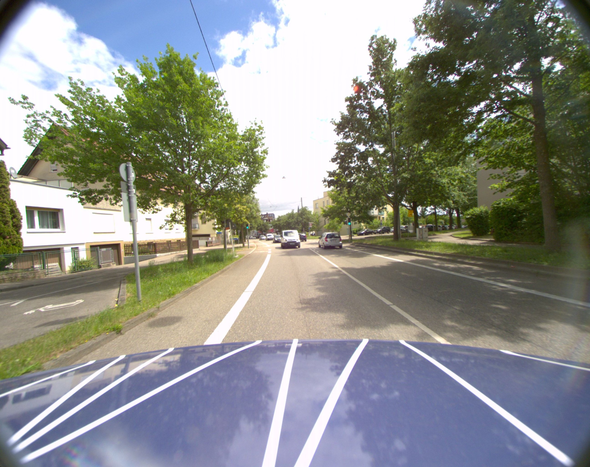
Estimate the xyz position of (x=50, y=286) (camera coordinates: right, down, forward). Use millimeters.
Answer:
(-11683, 2408, 9854)

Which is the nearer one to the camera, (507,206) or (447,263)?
(447,263)

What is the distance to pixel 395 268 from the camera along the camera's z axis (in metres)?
9.21

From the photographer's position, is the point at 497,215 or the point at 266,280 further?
the point at 497,215

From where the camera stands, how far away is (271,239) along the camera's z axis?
54595 millimetres

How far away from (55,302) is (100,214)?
45.9 ft

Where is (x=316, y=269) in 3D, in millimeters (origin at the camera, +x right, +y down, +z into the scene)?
(970, 1578, 9620)

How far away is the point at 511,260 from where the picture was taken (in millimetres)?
7297

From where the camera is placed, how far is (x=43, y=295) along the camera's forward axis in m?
7.73

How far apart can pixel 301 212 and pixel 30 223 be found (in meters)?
47.5

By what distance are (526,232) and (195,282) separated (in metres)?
19.2

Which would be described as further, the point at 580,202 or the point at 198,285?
the point at 580,202

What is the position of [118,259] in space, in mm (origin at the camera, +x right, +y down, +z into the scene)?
(-15963, 2106, 18659)

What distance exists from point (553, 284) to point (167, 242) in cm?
3020

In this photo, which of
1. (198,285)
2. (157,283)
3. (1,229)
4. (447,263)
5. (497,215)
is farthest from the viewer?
(497,215)

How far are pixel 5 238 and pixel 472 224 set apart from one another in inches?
1290

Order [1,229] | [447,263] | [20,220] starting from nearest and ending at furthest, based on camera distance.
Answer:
[447,263] → [1,229] → [20,220]

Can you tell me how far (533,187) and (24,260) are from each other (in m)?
29.7

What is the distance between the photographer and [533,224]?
11820mm

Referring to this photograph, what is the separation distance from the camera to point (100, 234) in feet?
55.8

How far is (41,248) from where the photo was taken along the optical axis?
13.2 meters

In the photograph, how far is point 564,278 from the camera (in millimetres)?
5629

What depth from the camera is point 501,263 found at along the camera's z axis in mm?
7565
